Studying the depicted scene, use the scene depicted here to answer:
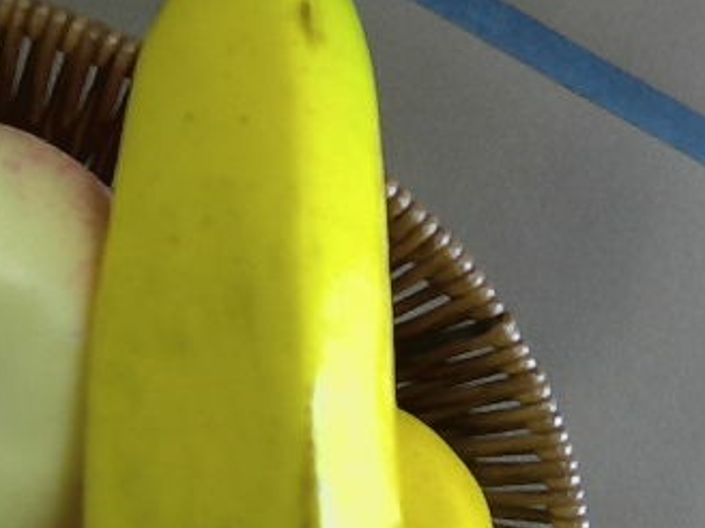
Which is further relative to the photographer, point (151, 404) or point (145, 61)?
point (145, 61)

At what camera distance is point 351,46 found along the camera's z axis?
0.469 feet

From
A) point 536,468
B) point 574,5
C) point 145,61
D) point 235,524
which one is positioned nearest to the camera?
point 235,524

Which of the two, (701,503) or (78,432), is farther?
(701,503)

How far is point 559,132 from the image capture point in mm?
237

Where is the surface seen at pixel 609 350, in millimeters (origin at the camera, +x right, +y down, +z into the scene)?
(61, 21, 245)

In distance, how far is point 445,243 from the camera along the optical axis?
7.26 inches

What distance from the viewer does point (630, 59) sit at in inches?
9.44

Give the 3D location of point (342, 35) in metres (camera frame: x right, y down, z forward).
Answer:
(-0.001, -0.033, 0.142)

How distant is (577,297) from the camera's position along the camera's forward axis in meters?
0.241

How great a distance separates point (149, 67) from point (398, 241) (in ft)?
0.204

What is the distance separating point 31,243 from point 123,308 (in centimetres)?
2.0

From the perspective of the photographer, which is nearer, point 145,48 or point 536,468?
point 145,48

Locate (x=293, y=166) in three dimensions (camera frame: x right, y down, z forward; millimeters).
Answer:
(-8, -13, 128)

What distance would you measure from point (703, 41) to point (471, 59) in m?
0.058

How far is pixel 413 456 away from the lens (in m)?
0.166

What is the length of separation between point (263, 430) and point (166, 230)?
0.029 metres

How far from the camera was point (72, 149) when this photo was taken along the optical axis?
184mm

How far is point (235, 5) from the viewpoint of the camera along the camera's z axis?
0.138 meters

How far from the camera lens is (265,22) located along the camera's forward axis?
13.7cm

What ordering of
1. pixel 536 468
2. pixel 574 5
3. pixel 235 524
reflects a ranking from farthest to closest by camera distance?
pixel 574 5, pixel 536 468, pixel 235 524

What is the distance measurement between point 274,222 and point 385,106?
106mm

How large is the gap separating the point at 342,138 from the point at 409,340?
0.243 feet
